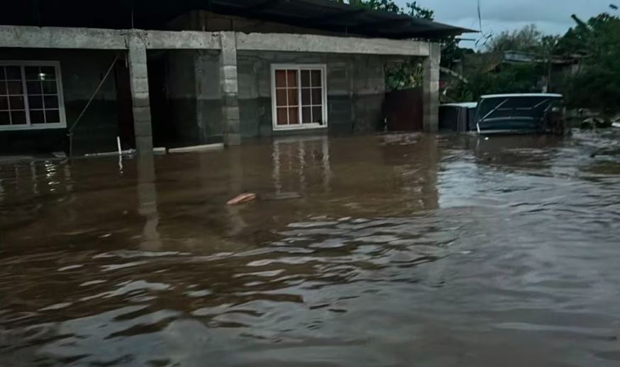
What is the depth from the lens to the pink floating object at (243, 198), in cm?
690.6
